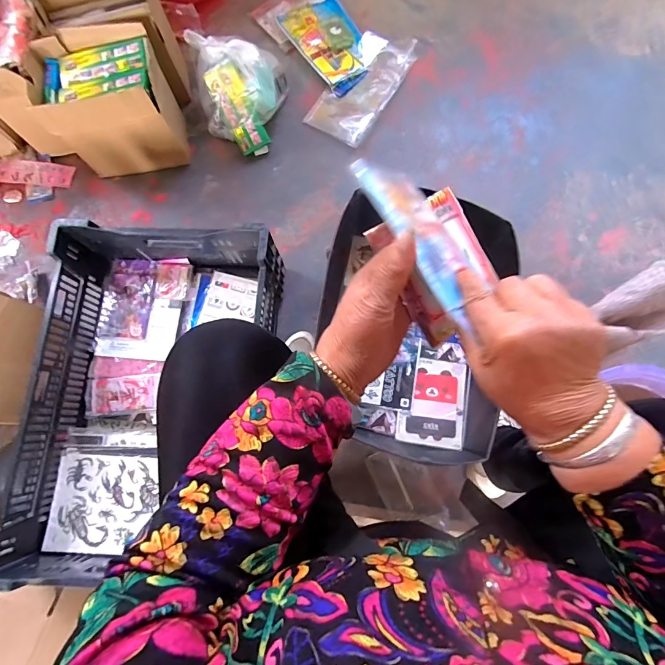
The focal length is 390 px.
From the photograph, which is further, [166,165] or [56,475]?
[166,165]

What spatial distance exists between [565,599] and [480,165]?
900 millimetres

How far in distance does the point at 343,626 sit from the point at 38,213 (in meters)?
1.094

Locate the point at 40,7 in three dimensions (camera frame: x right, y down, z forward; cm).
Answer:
(-59.7, -66.3, 78.9)

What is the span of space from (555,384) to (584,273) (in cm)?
72.7

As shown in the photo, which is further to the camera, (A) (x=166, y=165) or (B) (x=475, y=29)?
(B) (x=475, y=29)

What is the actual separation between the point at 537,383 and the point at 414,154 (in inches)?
31.80

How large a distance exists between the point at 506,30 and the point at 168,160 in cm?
92.9

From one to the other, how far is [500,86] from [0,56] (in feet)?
3.580

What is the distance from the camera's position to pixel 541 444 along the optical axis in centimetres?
27.3

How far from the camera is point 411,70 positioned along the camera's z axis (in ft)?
3.188

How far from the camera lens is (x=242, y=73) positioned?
84.4 centimetres

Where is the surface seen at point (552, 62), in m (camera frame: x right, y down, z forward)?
(0.563, -0.690, 0.989)

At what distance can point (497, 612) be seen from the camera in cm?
21.5

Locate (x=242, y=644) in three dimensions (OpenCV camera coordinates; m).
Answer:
(-0.049, 0.169, 0.209)

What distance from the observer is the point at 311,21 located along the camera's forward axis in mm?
1000

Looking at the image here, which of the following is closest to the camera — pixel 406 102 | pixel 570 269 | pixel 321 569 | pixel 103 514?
pixel 321 569

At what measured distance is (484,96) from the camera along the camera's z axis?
3.184ft

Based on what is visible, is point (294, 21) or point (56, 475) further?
point (294, 21)

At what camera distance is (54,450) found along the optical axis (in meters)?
0.702

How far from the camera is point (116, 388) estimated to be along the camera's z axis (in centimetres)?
76.7

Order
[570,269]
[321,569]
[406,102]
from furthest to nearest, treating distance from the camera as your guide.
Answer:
[406,102]
[570,269]
[321,569]

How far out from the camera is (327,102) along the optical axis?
974 millimetres
